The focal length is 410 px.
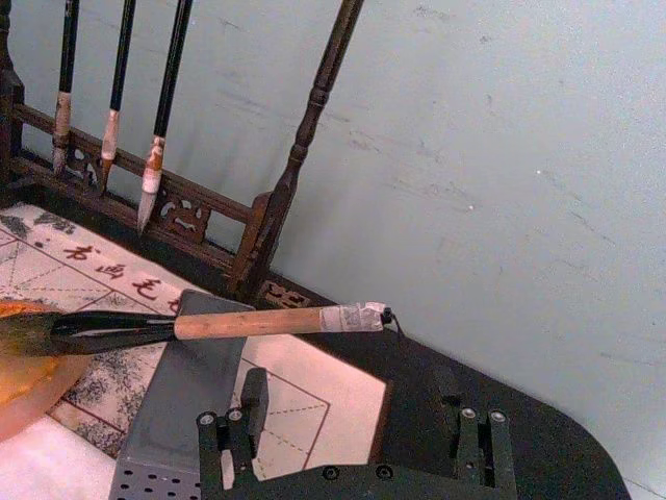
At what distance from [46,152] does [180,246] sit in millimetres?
272

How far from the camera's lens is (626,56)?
0.311 metres

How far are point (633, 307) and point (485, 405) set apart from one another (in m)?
0.163

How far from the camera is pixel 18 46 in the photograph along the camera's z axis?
1.495 feet

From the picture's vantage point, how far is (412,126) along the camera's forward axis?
1.219 ft

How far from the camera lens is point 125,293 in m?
0.343

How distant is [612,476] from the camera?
0.366 metres

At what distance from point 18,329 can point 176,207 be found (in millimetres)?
145

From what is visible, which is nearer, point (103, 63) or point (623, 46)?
point (623, 46)

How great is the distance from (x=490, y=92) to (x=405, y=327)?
0.245 metres

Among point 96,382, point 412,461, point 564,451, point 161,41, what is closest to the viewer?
point 96,382

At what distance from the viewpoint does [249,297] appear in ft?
1.079

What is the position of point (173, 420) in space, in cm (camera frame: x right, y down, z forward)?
(-7.4, 7.9, 19.0)

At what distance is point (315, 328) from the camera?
0.210m

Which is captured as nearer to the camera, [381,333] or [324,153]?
[324,153]

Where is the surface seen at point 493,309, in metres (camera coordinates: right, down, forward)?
(0.164, 0.060, 0.412)

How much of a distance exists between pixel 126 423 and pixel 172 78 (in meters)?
0.226

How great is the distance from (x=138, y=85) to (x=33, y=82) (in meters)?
0.141

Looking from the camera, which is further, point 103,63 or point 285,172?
point 103,63

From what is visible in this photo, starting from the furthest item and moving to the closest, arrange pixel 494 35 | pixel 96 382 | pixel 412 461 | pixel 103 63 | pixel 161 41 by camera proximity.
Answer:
1. pixel 103 63
2. pixel 161 41
3. pixel 494 35
4. pixel 412 461
5. pixel 96 382

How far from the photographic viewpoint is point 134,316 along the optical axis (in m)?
0.227

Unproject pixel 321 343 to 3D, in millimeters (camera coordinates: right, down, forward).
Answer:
(-9, 86, 381)

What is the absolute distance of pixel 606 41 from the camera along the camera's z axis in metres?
0.310
